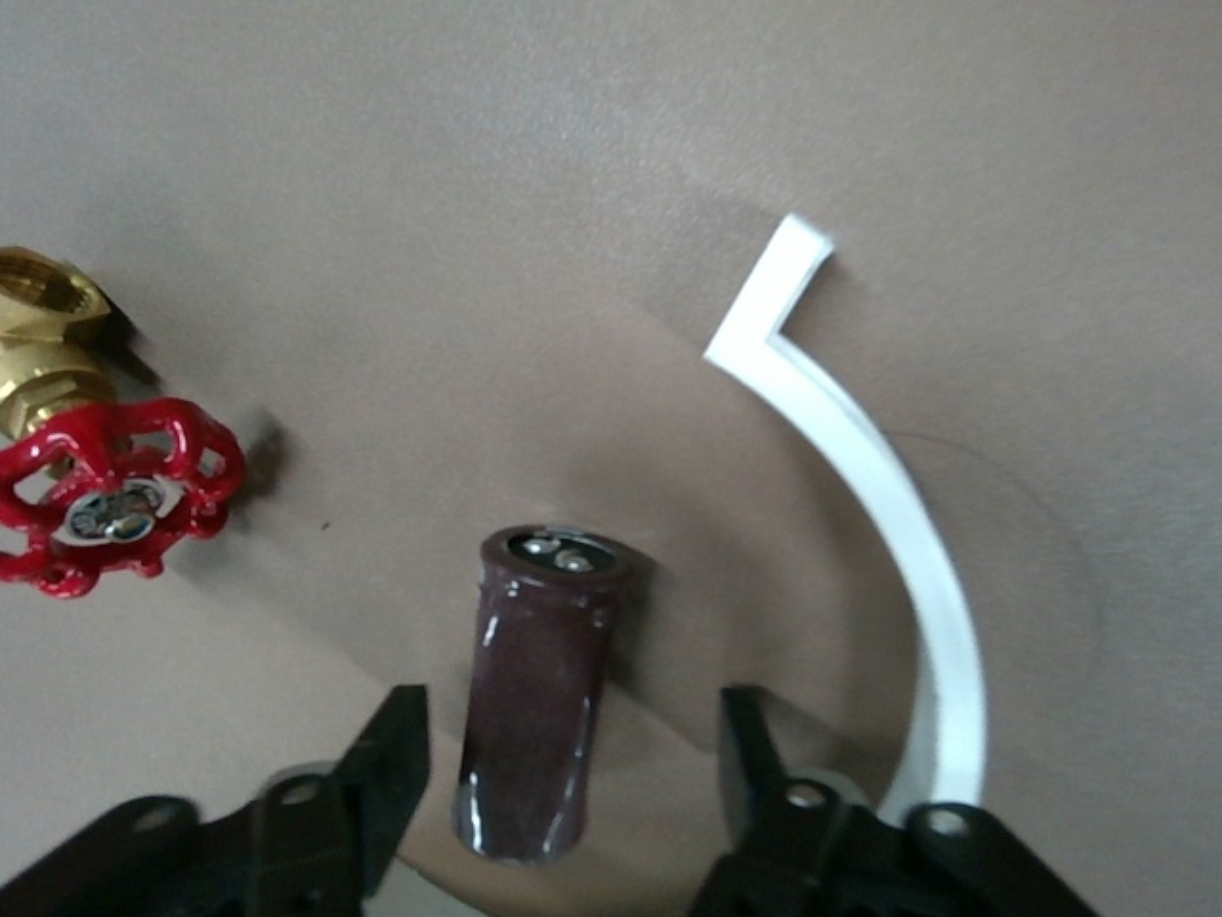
Please estimate the real-world length of the brown cylindrical electrolytic capacitor, taking its longest visible dimension. Answer in a sentence.
The estimated length of the brown cylindrical electrolytic capacitor is 65 mm.
The red-handled brass valve at (96, 478) from the brown cylindrical electrolytic capacitor at (541, 688), distance? Answer in a sentence.
Going straight from the red-handled brass valve to the brown cylindrical electrolytic capacitor covers 90 mm.
To pick up the brown cylindrical electrolytic capacitor, how wide is it across? Answer in a sentence.
The width of the brown cylindrical electrolytic capacitor is 25 mm.
What's the camera's distance to the brown cylindrical electrolytic capacitor? Answer in a sentence.
The estimated depth of the brown cylindrical electrolytic capacitor from the camera is 137 mm.
